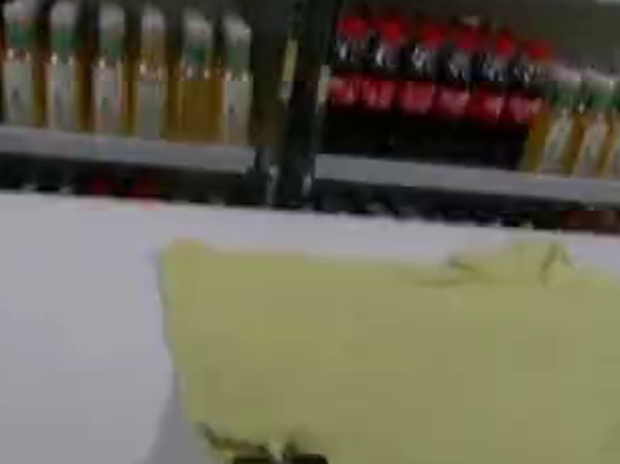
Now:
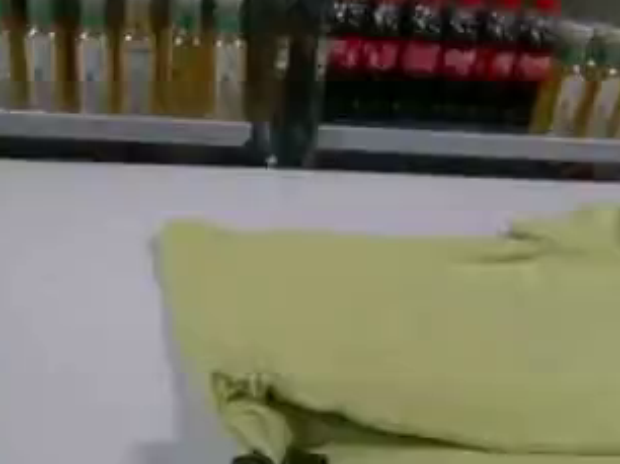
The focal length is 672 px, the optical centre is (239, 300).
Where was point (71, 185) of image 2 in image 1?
[82, 219]
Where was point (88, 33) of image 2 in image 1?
[105, 62]
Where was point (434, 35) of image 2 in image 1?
[430, 75]
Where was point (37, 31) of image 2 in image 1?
[58, 59]
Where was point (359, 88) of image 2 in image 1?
[357, 122]
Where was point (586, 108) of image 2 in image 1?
[573, 149]
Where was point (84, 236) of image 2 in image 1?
[90, 269]
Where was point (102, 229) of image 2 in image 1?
[106, 264]
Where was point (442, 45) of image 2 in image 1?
[438, 85]
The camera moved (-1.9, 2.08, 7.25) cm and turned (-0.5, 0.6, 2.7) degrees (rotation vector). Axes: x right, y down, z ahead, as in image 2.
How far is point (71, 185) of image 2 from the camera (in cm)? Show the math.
Match in image 1: (82, 219)
Lens distortion: small
Without the rotation = (82, 219) rotated by (0.5, -0.6, -2.7) degrees = (71, 221)
Parallax in y = 221 - 185 = 36 px
Pixels from centre = 221 - 300 = -79 px
Depth = (focal length * move down - pixels from centre * move ahead) / parallax = (672 * 2.08 - (-79) * 7.25) / 36 = (1397.76 - (-572.75)) / 36 = 1970.51 / 36 = 54.7 cm
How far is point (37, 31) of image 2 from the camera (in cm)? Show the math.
Match in image 1: (58, 59)
Lens distortion: small
Without the rotation = (58, 59) rotated by (0.5, -0.6, -2.7) degrees = (38, 61)
Parallax in y = 61 - 31 = 30 px
Pixels from centre = 61 - 300 = -239 px
Depth = (focal length * move down - pixels from centre * move ahead) / parallax = (672 * 2.08 - (-239) * 7.25) / 30 = (1397.76 - (-1732.75)) / 30 = 3130.51 / 30 = 104.4 cm
